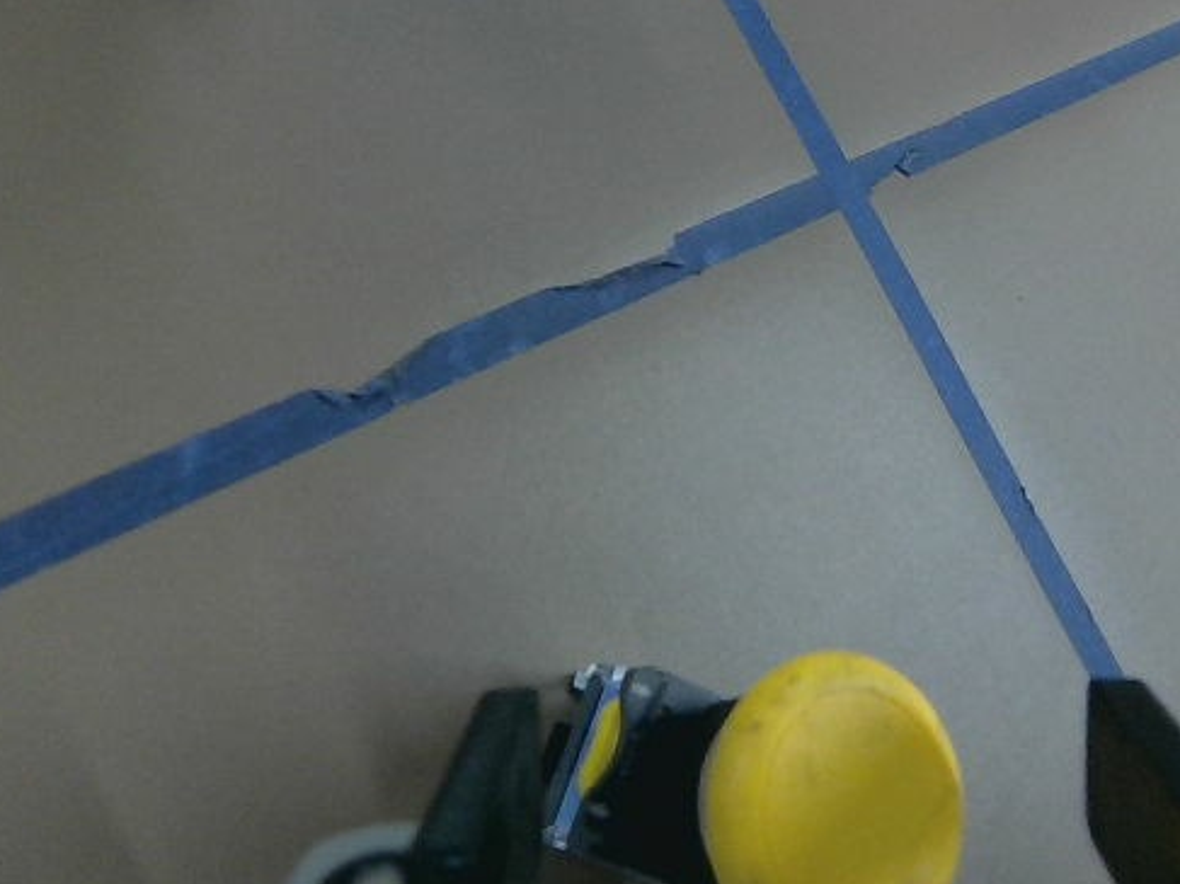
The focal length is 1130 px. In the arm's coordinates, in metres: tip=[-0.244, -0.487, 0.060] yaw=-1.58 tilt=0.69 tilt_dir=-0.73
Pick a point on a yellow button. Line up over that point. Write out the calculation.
Yellow button: at (832, 785)
Where the gripper would land: (807, 727)
Error right in the picture ≈ -0.009 m, after correcting for the viewing angle (in raw pixels, the point is right of the landing spot)
Error up in the picture ≈ -0.008 m
Picture right, in the arm's axes = (cos(yaw), sin(yaw)) = (cos(-1.58), sin(-1.58)) = (-0.009, -1.000)
Picture up, in the arm's axes = (-sin(yaw), cos(yaw)) = (1.000, -0.009)
Move = error right × picture right + error up × picture up = -0.009 × (-0.009, -1.000) + (-0.008) × (1.000, -0.009) = (-0.008, 0.009) m
Goal = tip + move = (-0.244, -0.487) + (-0.008, 0.009) = (-0.252, -0.478) m
Distance to move = √((-0.008)² + 0.009²) = 0.012 m
Lined up already (within 0.02 m)? 0.012 < 0.02, so yes
